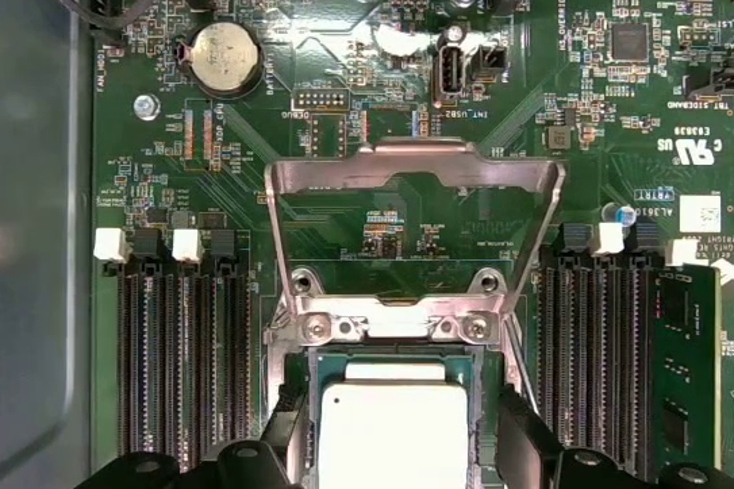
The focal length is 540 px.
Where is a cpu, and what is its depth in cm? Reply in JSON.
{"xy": [388, 466], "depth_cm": 15.0}
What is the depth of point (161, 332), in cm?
15.6
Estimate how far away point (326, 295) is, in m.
0.159
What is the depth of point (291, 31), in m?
0.161
